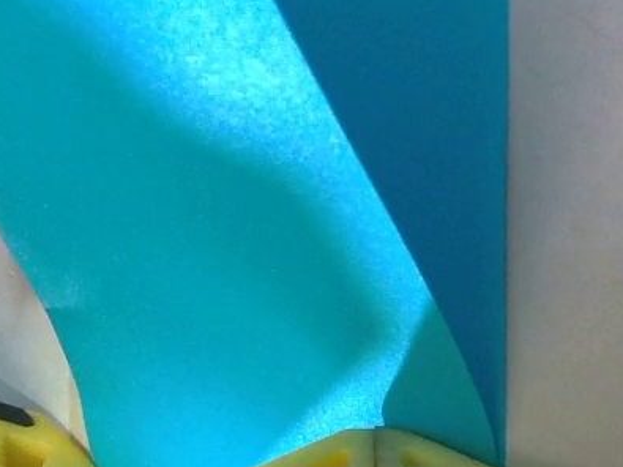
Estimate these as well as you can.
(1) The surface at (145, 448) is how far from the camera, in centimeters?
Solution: 13.0 centimeters.
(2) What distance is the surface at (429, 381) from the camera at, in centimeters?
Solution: 8.2 centimeters.
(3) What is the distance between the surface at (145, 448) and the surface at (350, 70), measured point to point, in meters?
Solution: 0.091 meters.
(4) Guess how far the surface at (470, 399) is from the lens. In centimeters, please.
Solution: 7.9 centimeters.
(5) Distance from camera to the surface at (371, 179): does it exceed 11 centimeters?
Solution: No.
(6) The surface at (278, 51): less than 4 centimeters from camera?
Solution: No.
